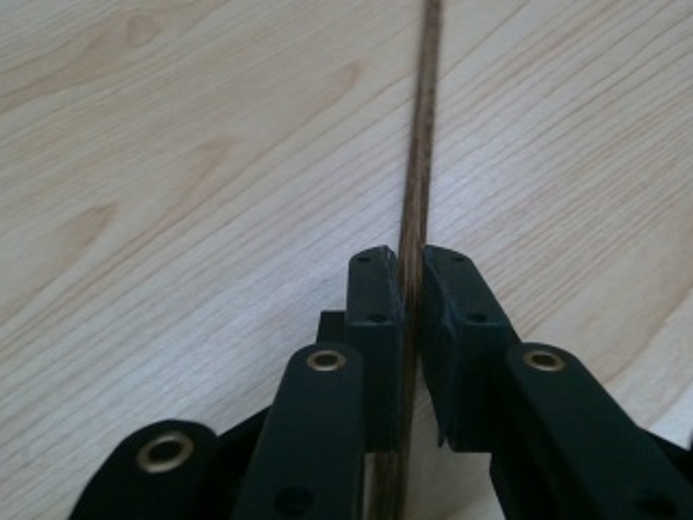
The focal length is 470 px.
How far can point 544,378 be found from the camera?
0.219 feet

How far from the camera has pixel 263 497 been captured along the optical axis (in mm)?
51

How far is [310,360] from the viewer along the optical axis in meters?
0.074

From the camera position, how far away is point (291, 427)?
5.9 centimetres

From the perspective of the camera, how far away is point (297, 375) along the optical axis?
2.72 inches

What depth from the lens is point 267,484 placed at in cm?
5.1

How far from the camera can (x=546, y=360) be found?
7.2 cm

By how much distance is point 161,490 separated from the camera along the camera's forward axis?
0.173ft

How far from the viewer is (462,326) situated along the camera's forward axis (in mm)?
78
